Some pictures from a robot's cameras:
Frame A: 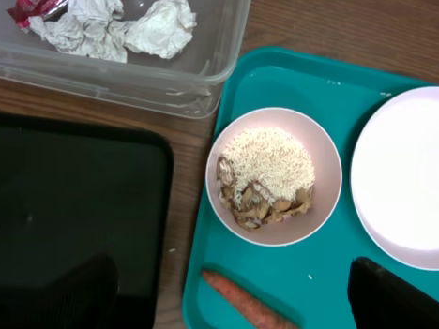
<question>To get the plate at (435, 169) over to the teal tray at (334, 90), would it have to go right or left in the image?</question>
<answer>left</answer>
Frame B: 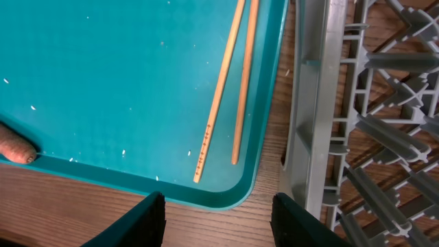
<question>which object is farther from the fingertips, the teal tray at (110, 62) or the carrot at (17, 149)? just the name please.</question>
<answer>carrot</answer>
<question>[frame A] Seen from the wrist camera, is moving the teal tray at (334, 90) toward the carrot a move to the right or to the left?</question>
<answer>left</answer>
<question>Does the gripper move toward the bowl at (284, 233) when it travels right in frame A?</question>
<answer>yep</answer>
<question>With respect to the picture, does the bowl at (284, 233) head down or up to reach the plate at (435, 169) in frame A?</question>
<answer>up</answer>
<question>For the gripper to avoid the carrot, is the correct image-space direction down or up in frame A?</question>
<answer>up</answer>
